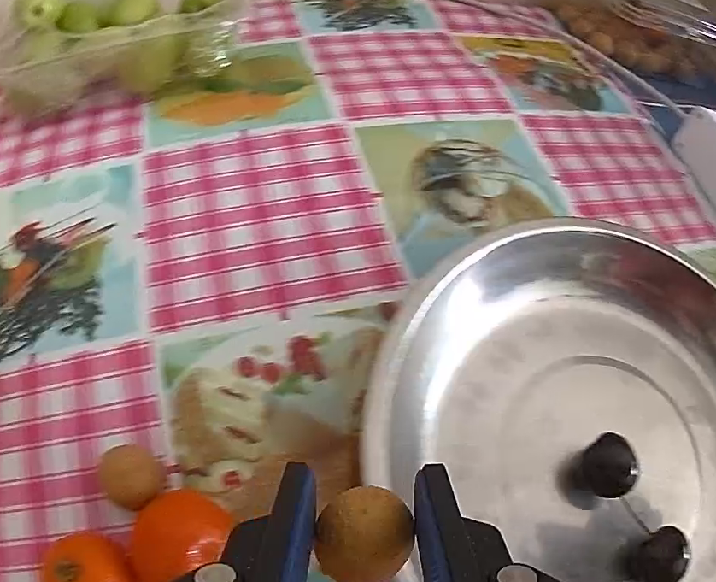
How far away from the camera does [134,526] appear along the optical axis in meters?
0.154

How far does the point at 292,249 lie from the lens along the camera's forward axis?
0.259 m

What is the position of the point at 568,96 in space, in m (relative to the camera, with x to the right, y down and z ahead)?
(0.162, -0.154, 0.365)

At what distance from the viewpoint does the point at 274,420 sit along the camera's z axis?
0.687 ft

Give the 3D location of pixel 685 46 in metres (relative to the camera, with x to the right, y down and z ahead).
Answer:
(0.371, -0.290, 0.469)

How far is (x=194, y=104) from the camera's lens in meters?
0.315

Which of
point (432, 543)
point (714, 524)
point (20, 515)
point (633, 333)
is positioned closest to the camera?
point (432, 543)

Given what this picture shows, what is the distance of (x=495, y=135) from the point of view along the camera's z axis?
1.067 ft

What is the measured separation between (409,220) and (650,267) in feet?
0.435

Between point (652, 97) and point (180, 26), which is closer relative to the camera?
point (180, 26)

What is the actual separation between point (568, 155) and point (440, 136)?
90 millimetres

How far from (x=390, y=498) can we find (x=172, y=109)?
0.284m

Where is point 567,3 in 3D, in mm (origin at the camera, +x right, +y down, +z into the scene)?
(214, -303, 455)

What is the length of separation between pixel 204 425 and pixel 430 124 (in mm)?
227

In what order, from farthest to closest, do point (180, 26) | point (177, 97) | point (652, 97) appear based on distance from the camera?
point (652, 97), point (177, 97), point (180, 26)

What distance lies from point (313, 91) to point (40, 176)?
0.181 m

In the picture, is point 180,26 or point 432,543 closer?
point 432,543

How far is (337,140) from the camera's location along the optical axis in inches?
12.01

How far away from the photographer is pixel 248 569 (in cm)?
8.0

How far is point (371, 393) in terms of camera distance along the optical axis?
18.5cm

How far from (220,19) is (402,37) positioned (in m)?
0.166

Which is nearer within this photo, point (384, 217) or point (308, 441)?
point (308, 441)

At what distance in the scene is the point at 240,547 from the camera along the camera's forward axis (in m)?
0.087
